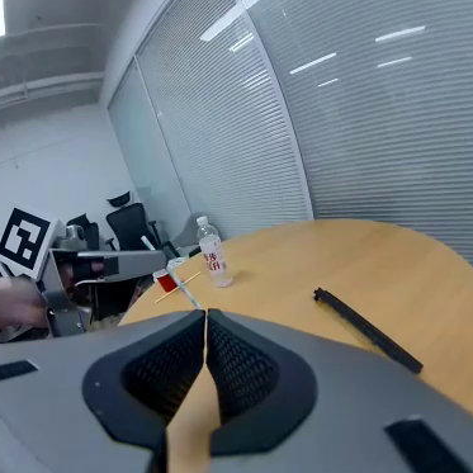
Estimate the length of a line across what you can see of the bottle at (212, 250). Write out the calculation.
Physical size: about 22.0 cm
Endpoints: (203, 217), (222, 286)
Size in pixels = sqrt((222 - 203)^2 + (286 - 217)^2) = 72 px
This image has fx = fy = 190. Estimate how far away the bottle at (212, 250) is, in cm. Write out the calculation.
Depth = focal length * physical size / size in pixels = 190 * 22.0 / 72 = 58.1 cm
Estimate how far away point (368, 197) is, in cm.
70.3
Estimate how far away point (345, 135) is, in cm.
67.6
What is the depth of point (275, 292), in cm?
47.4
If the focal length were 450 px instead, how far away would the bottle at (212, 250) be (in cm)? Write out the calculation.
Depth = focal length * physical size / size in pixels = 450 * 22.0 / 72 = 137.5 cm
